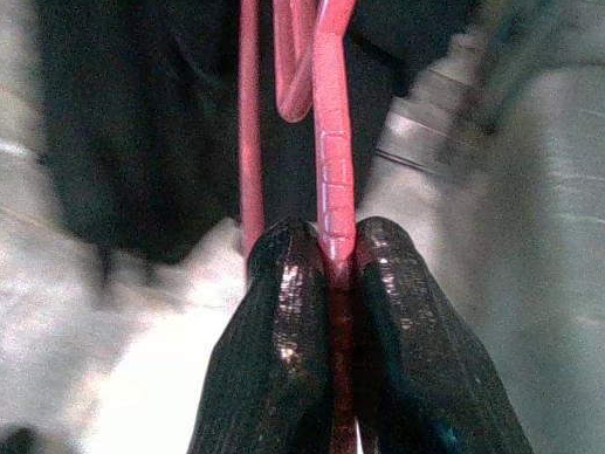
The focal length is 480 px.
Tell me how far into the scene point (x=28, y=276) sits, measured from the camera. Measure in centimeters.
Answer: 90.5
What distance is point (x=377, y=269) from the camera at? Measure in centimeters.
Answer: 7.3
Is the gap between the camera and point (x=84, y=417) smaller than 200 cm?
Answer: Yes
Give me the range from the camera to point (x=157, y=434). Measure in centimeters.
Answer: 77.9
